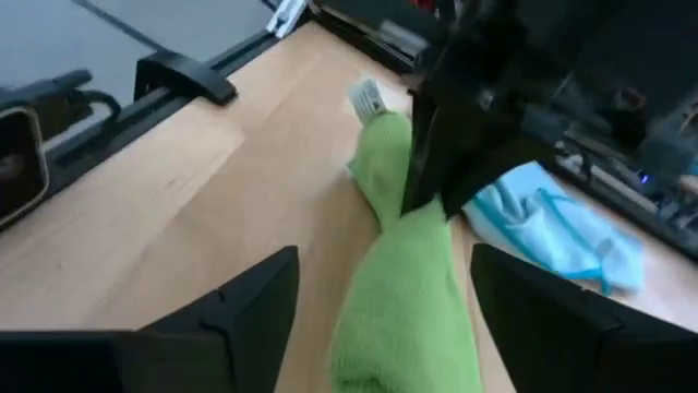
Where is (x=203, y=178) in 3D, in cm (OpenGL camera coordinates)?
(-8.2, 1.1, -19.6)

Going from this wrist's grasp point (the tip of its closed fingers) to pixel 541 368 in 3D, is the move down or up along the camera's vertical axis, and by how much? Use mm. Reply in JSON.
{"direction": "down", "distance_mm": 17}

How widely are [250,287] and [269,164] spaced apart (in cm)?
16.4

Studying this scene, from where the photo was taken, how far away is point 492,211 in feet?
0.94

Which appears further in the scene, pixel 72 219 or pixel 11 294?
pixel 72 219

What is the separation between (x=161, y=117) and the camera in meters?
0.21

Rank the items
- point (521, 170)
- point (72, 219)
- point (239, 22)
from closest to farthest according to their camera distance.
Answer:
1. point (72, 219)
2. point (239, 22)
3. point (521, 170)

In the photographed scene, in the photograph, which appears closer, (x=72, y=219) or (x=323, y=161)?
(x=72, y=219)

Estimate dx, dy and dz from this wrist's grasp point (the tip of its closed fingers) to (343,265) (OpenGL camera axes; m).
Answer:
(-0.015, -0.021, -0.094)

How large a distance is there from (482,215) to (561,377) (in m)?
0.23

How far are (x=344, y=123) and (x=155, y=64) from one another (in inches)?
5.91

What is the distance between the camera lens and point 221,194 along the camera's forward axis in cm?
19.5

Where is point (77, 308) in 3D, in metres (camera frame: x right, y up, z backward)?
(-0.099, -0.040, -0.127)

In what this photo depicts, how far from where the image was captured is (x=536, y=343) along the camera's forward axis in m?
0.07

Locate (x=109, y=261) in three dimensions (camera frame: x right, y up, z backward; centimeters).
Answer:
(-9.9, -2.6, -14.3)

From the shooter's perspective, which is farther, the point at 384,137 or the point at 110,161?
the point at 384,137

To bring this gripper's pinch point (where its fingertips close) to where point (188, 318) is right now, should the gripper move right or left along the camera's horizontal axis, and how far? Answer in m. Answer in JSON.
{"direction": "left", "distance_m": 0.039}

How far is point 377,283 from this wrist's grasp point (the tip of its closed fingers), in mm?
40

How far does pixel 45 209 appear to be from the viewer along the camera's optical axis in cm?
14.4

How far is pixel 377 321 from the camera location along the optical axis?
13.5cm

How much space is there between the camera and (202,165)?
0.663 feet

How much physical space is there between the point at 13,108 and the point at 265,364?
0.371ft

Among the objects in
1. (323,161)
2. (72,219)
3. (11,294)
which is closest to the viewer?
(11,294)

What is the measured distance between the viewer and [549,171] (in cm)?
52.2

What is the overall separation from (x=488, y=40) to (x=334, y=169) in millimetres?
148

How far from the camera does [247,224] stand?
0.19m

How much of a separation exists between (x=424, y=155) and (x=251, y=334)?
121 mm
